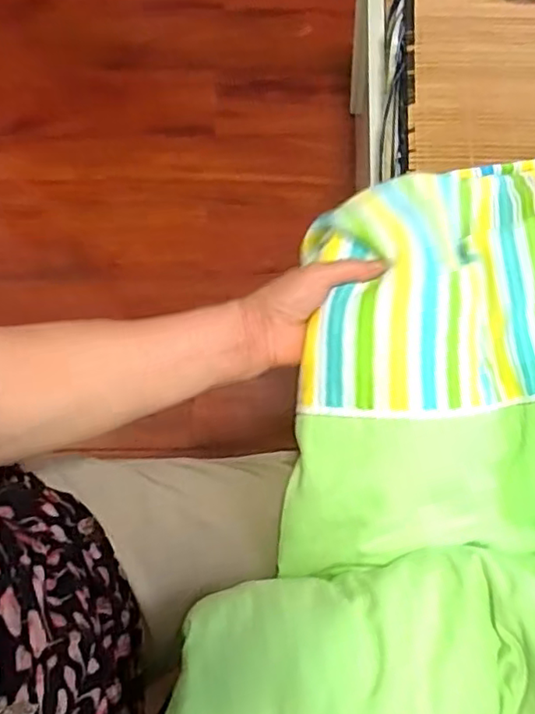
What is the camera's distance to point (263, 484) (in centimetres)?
50.3

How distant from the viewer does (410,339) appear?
43.4cm

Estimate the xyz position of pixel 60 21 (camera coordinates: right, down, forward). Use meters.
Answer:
(-0.397, -0.653, 1.156)

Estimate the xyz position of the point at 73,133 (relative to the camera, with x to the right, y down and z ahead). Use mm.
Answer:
(-343, -404, 1083)

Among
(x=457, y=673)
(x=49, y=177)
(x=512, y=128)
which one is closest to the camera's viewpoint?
(x=457, y=673)

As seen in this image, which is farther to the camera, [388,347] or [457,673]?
[388,347]

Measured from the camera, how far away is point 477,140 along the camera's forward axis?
2.035 ft

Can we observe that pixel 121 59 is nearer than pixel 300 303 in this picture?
No

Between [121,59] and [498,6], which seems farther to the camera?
[121,59]

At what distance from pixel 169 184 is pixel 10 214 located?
11.08 inches

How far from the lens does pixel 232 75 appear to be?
108.1 centimetres

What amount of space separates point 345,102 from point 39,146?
1.853 feet

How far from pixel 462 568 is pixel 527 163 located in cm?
42.8

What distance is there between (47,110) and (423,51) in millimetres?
743

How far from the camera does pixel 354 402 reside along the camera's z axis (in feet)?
1.433

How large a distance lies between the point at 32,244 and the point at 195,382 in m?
0.788

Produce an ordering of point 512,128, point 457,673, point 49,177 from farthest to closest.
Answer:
point 49,177 → point 512,128 → point 457,673

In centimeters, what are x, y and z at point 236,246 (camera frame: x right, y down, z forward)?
(-5.5, -21.1, 111.3)

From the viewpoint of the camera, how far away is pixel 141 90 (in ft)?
3.528

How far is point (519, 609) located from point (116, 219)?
941 mm

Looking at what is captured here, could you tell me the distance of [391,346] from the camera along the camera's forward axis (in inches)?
17.15

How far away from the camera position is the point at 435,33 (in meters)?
0.642

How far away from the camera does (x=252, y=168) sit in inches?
42.01
